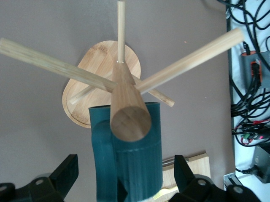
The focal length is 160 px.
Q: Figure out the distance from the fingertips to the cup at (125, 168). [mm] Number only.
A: 28
